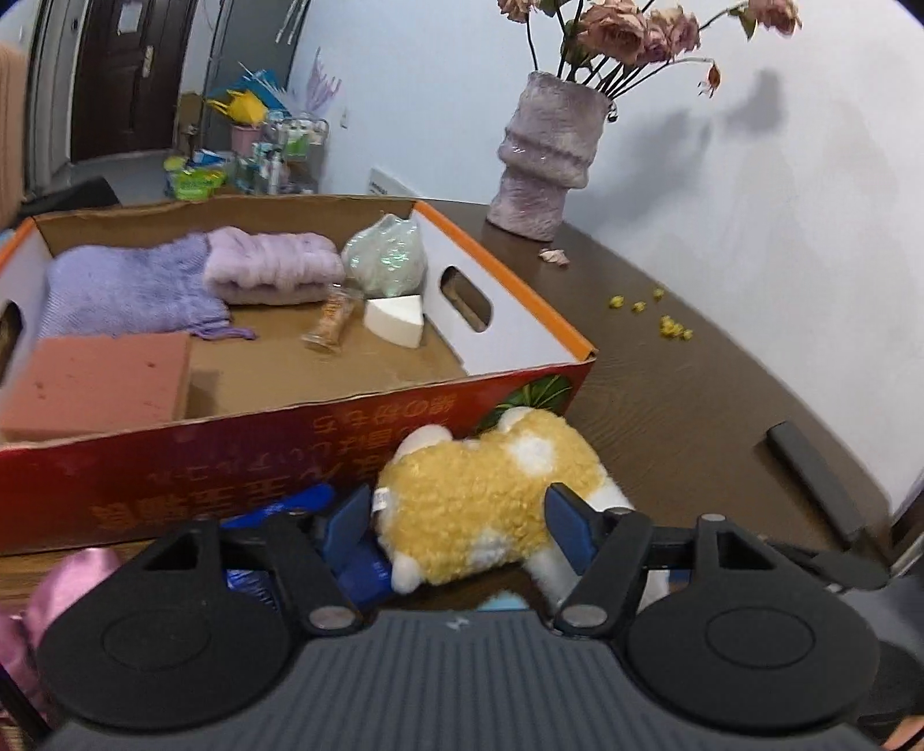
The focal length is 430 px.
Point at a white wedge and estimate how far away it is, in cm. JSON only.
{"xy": [396, 318], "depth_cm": 28.3}
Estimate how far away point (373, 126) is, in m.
1.325
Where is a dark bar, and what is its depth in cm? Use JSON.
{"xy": [815, 474], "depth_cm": 30.8}
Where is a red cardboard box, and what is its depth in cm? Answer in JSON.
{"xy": [231, 468], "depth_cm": 13.2}
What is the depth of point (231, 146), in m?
2.077
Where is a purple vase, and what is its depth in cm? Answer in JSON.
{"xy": [546, 156], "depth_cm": 50.1}
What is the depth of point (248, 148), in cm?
193.4
